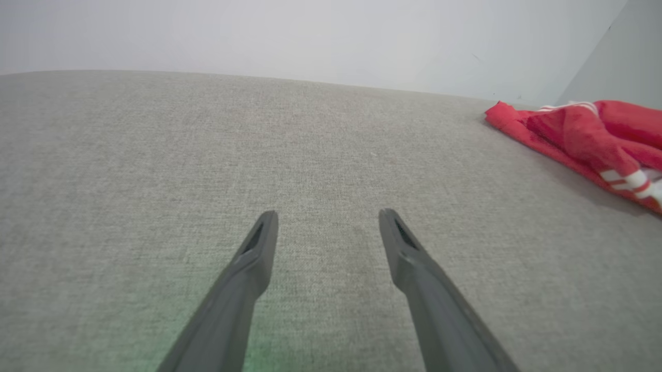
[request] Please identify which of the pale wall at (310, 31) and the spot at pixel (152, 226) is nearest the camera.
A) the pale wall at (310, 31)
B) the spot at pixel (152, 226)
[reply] B
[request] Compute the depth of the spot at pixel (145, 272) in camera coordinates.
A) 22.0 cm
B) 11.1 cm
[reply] B
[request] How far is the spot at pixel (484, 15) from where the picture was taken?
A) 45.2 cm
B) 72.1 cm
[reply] A
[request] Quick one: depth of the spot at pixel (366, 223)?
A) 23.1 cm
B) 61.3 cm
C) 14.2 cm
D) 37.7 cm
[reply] C
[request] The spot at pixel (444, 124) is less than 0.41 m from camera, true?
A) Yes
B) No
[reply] A
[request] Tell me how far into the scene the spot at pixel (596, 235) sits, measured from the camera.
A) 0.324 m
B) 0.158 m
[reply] B
